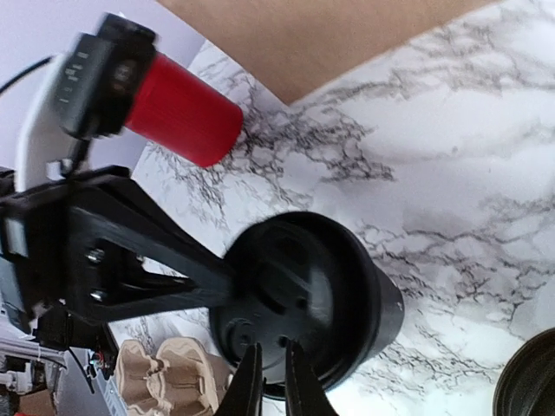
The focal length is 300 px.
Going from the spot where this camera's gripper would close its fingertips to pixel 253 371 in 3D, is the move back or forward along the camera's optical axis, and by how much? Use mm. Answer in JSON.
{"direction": "back", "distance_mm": 19}

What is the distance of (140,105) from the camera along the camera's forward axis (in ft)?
0.982

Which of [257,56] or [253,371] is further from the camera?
[257,56]

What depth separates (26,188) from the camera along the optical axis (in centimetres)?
10.7

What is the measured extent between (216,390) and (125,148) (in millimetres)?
563

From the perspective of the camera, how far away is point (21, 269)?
9.2 centimetres

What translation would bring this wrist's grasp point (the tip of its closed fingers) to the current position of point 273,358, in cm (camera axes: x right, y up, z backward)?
(0.0, -1.1, -1.8)

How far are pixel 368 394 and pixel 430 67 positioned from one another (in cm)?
28.7

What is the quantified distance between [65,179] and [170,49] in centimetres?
64.2

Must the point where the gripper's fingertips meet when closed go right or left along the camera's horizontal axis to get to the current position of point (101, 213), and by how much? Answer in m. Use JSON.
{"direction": "left", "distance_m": 0.071}

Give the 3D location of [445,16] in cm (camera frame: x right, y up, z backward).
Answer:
(17.9, 19.2, -22.7)

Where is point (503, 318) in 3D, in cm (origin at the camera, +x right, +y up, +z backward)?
(15.0, -7.3, -14.2)

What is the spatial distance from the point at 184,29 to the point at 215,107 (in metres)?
0.443

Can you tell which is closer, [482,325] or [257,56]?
[482,325]

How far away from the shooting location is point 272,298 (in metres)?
0.121

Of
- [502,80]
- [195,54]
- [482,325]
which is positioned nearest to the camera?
[482,325]

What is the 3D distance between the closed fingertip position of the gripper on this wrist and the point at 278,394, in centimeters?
2.7

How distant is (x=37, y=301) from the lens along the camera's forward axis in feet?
0.337

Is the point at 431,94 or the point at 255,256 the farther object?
the point at 431,94

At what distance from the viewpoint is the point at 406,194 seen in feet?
0.718

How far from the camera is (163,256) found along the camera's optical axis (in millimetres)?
118

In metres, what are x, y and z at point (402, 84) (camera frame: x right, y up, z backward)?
(0.127, 0.115, -0.251)

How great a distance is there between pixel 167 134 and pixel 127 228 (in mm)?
259

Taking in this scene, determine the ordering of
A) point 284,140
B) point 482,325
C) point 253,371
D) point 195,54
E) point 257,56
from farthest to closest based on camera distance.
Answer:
point 195,54
point 284,140
point 257,56
point 482,325
point 253,371

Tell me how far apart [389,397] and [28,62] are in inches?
30.14

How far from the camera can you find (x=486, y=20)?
20.5 cm

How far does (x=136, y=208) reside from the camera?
0.130 m
